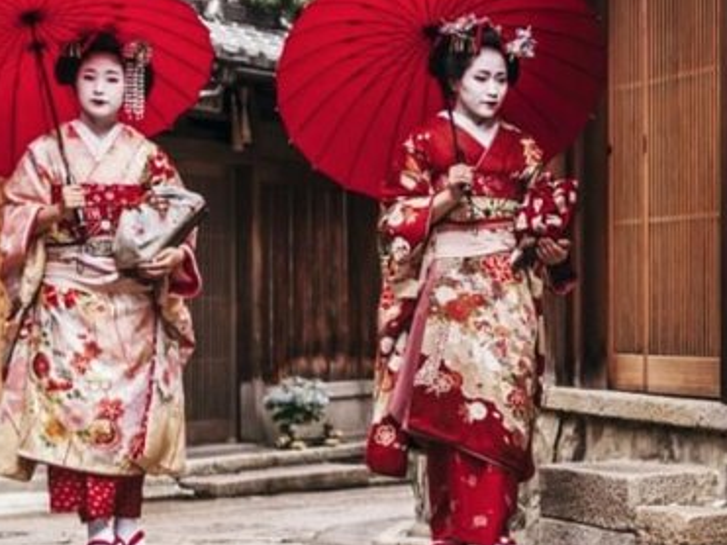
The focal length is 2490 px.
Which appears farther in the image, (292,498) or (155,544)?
(292,498)

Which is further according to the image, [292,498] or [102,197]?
[292,498]

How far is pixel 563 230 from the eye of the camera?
10729mm

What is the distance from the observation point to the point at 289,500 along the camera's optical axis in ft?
63.3

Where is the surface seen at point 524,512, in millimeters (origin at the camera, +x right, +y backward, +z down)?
(816, -12689, 1220)

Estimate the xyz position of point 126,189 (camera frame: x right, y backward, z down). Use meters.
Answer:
(-1.03, -10.85, -0.36)

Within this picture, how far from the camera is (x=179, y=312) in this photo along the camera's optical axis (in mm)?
10954

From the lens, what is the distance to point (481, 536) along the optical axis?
10.7 meters

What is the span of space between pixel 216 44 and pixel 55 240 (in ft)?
36.8

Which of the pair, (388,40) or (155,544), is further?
(155,544)

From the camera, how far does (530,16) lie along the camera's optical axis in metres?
11.3

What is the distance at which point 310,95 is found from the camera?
1135 cm

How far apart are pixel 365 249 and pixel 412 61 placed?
560 inches

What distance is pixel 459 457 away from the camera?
10828 mm

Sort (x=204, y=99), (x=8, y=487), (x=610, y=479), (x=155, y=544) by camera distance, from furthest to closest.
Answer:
(x=204, y=99)
(x=8, y=487)
(x=155, y=544)
(x=610, y=479)

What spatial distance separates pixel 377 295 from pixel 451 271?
1485cm

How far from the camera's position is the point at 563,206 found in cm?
1067

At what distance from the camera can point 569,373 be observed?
1264 cm

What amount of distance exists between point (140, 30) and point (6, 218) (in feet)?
3.59

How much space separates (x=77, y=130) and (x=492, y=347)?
2064mm

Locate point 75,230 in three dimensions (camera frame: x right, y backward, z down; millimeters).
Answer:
(-1251, -10805, -183)

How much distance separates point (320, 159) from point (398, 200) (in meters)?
0.68

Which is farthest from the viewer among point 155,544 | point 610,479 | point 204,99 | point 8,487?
point 204,99
